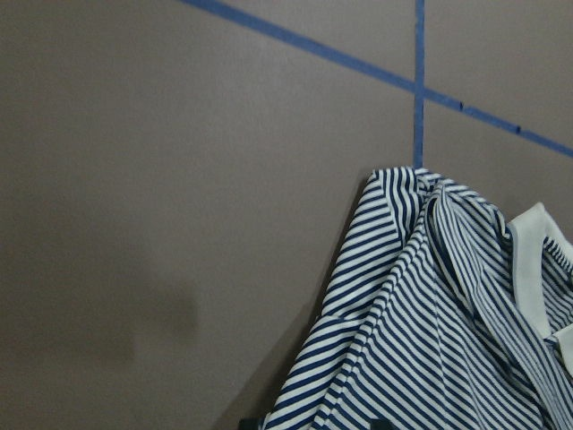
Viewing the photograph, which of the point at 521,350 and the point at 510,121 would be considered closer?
the point at 521,350

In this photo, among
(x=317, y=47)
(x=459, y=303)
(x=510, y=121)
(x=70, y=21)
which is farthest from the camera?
(x=510, y=121)

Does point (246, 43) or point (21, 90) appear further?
point (246, 43)

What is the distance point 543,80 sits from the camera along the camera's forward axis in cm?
40.2

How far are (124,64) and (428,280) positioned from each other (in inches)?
8.83

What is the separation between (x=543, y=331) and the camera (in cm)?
34.5

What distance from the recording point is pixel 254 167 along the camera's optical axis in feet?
0.791

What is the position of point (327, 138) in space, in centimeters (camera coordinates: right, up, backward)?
(2.6, 5.1, -26.9)

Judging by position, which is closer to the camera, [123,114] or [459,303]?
[123,114]

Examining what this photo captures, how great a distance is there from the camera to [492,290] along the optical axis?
31.2cm

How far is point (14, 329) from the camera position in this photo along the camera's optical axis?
0.176m

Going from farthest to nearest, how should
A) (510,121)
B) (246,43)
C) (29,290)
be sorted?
(510,121), (246,43), (29,290)

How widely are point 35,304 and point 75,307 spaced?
16mm

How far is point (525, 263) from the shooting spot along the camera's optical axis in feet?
1.114

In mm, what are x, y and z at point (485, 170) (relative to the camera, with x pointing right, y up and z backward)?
(164, 39, -343)

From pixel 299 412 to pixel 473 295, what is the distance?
0.524ft

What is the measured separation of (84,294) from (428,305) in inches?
8.11

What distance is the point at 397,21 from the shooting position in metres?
0.313

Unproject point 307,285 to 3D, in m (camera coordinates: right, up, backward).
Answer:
(0.012, -0.041, -0.249)

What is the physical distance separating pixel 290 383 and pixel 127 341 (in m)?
0.085

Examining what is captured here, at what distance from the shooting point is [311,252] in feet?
0.830

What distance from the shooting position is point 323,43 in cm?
27.6

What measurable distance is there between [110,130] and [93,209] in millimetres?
40
